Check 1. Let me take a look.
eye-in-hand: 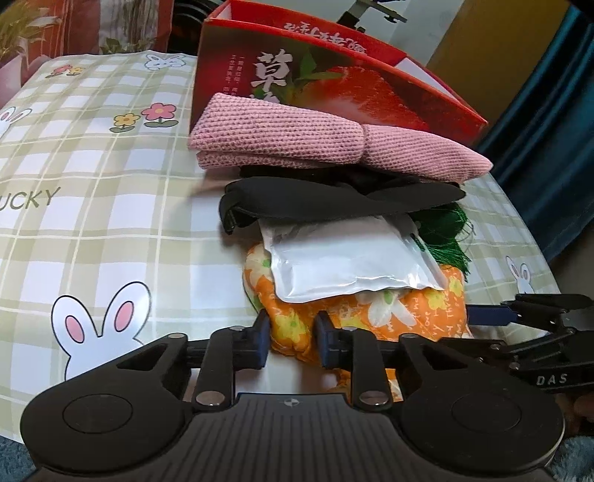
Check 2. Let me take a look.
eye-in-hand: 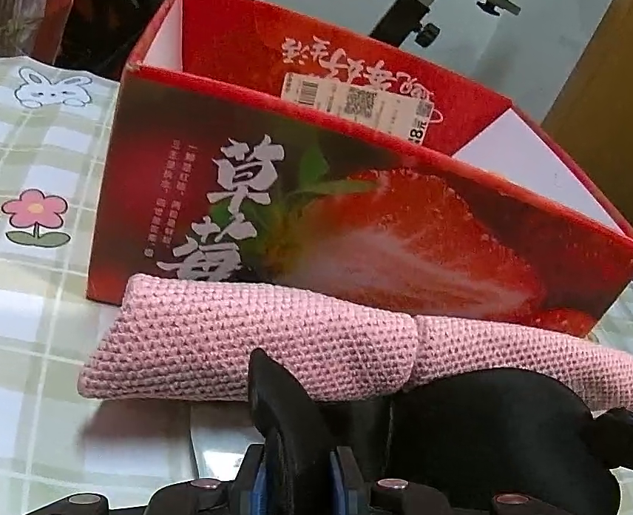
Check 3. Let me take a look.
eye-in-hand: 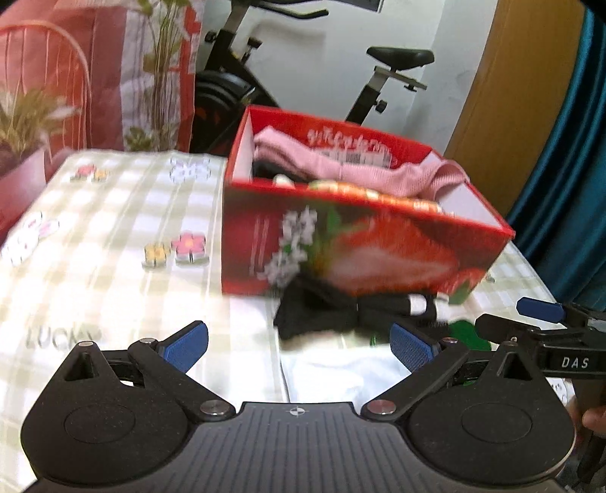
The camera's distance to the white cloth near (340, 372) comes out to 24cm.
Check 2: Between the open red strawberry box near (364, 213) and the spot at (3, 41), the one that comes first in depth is the open red strawberry box near (364, 213).
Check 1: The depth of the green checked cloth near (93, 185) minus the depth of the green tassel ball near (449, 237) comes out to -5cm.
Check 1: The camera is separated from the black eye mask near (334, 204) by 19cm.
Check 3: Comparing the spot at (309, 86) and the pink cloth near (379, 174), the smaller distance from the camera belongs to the pink cloth near (379, 174).
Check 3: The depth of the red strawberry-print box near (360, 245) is 24cm.
